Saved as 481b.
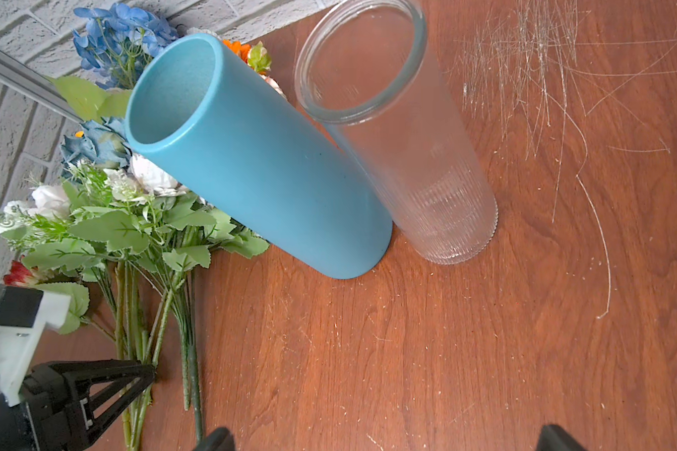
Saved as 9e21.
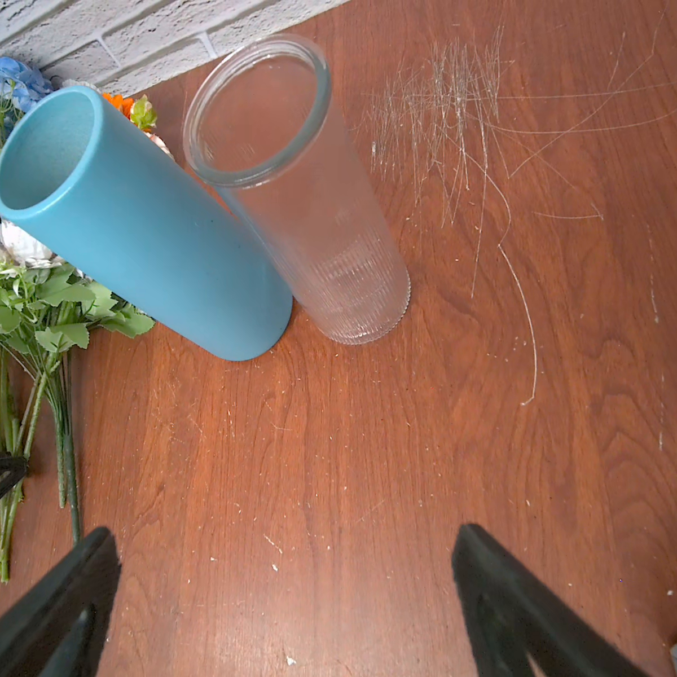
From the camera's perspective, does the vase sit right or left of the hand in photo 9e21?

left

